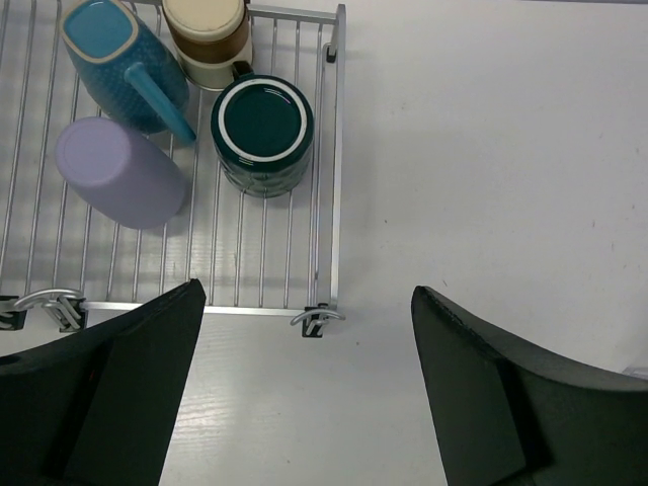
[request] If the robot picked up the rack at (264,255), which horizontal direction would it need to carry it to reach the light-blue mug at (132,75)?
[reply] left
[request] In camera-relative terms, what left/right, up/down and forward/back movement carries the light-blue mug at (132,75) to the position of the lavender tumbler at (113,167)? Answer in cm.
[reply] 0.1 centimetres to the left, 7.5 centimetres down, 2.4 centimetres back
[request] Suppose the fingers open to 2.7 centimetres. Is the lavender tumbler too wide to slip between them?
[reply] yes
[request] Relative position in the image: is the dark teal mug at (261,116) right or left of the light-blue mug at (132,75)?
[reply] right
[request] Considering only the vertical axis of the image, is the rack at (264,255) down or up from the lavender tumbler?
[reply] down
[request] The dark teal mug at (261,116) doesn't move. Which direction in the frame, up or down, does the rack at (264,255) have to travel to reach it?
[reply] up
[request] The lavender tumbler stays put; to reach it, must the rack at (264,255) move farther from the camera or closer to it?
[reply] closer
